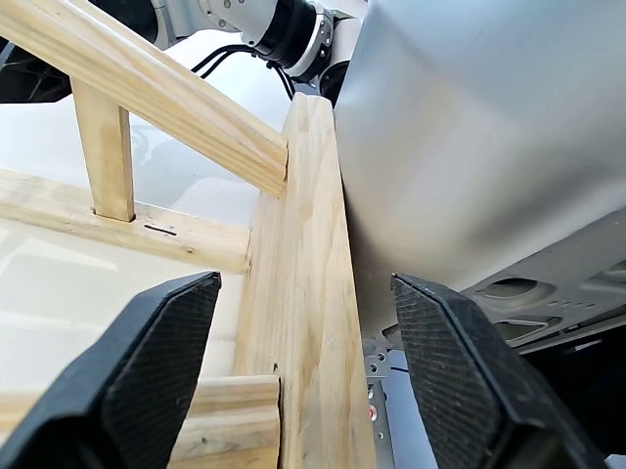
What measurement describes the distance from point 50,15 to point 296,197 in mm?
124

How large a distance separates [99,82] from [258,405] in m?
0.166

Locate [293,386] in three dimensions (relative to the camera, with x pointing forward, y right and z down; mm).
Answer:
(93, -6, 41)

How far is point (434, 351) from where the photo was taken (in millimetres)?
71

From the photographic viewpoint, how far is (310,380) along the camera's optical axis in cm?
9.0

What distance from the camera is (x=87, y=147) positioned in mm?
182

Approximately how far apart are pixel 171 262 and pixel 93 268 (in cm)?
4.9

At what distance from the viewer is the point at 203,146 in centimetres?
15.5

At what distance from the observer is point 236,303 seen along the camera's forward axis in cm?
22.3

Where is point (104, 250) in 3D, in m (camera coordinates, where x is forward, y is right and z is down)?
(0.214, -0.150, -0.004)

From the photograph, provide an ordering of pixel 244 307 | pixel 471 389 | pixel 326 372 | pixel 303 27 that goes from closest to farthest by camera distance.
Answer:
pixel 471 389, pixel 326 372, pixel 244 307, pixel 303 27

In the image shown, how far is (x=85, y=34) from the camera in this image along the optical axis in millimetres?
126

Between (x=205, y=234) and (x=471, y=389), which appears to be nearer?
(x=471, y=389)

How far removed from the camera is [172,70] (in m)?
0.143

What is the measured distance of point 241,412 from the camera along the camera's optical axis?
0.307ft

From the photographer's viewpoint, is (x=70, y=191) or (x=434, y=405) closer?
(x=434, y=405)

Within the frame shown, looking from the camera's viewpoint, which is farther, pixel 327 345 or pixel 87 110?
pixel 87 110

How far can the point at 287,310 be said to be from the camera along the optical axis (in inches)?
4.56

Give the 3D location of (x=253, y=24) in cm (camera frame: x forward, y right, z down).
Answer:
(26.6, -5.3, -20.7)

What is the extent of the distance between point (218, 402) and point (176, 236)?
0.168m

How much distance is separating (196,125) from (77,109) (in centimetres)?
7.5

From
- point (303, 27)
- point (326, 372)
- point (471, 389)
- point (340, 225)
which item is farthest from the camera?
point (303, 27)

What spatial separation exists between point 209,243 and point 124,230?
0.059m
